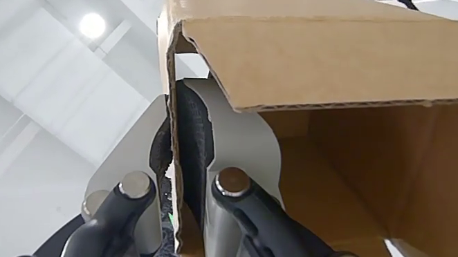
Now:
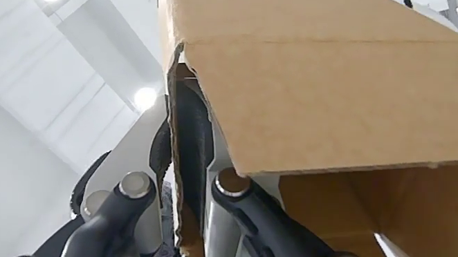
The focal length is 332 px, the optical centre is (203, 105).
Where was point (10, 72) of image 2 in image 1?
[65, 109]
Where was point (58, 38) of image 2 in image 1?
[104, 70]
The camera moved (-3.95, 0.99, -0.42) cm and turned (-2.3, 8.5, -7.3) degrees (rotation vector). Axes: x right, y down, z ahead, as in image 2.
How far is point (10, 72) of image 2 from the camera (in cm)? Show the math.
In image 1: (65, 109)
Lens distortion: small
Without the rotation = (65, 109) rotated by (2.3, -8.5, 7.3) degrees = (4, 73)
Parallax in x = 4 − 10 = -6 px, too small to triangulate
Depth ≈ 292.9 cm
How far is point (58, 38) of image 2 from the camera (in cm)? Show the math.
In image 1: (104, 70)
Lens distortion: small
Without the rotation = (104, 70) rotated by (2.3, -8.5, 7.3) degrees = (53, 38)
Parallax in x = 53 − 58 = -5 px, too small to triangulate
Depth ≈ 323.6 cm
